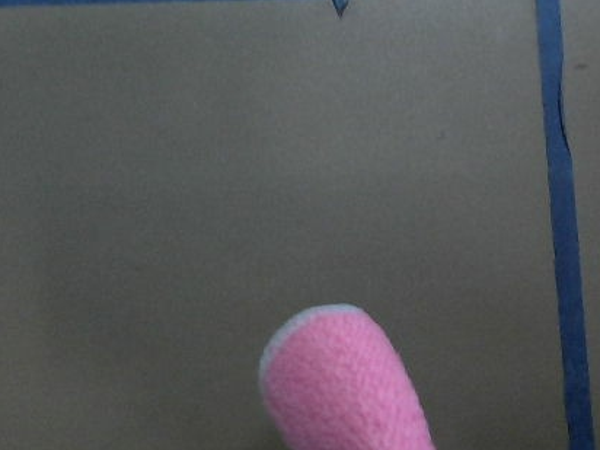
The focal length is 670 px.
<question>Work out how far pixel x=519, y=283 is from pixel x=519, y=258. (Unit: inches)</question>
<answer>0.4 inches</answer>
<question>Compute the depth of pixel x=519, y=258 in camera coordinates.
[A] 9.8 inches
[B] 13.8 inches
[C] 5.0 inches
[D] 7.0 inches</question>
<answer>[A]</answer>
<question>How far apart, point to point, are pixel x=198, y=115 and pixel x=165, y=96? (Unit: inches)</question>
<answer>0.6 inches</answer>
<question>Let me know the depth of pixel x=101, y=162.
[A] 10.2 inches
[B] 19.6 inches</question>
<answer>[A]</answer>
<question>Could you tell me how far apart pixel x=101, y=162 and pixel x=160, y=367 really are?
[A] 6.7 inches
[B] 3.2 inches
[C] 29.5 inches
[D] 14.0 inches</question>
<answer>[B]</answer>
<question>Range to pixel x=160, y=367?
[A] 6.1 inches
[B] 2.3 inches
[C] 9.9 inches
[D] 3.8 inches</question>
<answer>[C]</answer>
